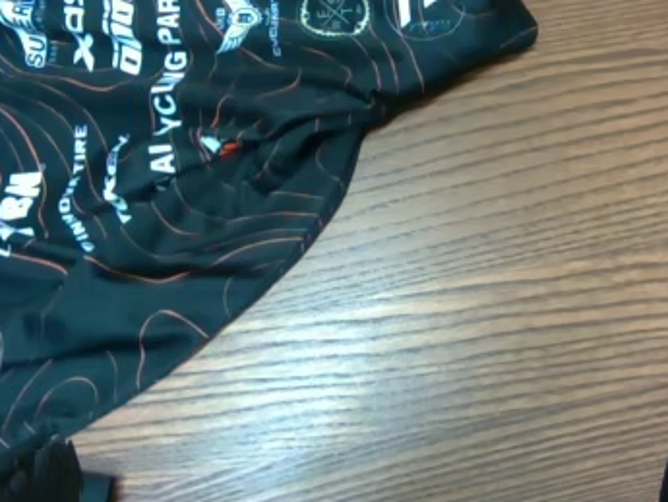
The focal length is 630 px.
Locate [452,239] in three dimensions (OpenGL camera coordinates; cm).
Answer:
(6.5, 0.7, -34.1)

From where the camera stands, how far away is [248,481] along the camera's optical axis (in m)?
0.315

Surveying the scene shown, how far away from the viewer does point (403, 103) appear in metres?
0.361

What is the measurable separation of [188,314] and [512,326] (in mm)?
170

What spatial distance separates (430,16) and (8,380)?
0.300 metres

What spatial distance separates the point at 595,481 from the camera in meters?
0.307

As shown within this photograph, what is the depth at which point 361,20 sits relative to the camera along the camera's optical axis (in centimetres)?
36.0

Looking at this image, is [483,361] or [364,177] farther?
[364,177]

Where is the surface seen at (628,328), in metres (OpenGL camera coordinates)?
(0.156, -0.041, -0.325)

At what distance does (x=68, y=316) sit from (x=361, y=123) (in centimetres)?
18.7

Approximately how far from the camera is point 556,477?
12.15 inches

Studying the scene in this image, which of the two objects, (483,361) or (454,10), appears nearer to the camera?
(483,361)

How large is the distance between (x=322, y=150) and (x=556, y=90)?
0.143m

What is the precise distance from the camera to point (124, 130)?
355 millimetres

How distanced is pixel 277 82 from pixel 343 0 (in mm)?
64

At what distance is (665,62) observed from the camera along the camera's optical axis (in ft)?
1.189

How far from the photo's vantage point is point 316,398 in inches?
12.74

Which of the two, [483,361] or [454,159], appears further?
[454,159]

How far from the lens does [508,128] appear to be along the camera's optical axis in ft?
1.168

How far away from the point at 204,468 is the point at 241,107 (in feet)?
0.624

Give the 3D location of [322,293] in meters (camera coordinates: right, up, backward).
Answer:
(-0.006, -0.022, -0.337)
